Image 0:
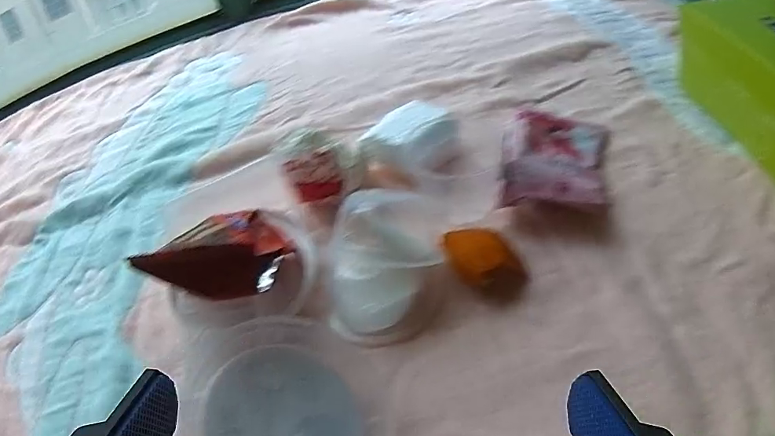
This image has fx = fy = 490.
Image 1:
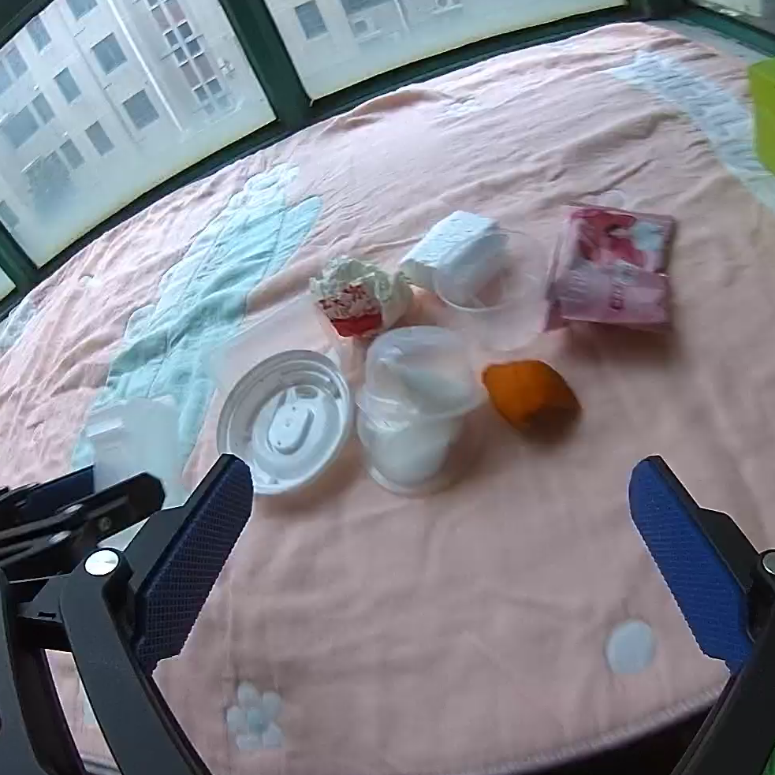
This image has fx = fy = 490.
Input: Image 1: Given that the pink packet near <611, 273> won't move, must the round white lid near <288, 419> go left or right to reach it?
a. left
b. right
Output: b
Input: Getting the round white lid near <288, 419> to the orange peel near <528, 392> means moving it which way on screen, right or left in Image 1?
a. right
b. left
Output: a
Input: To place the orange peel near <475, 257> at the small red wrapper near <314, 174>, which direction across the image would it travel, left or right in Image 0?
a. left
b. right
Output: a
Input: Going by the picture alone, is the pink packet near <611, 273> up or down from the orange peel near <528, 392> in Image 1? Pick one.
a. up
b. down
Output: a
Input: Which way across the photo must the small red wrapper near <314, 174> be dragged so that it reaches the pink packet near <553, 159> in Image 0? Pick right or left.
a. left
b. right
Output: b
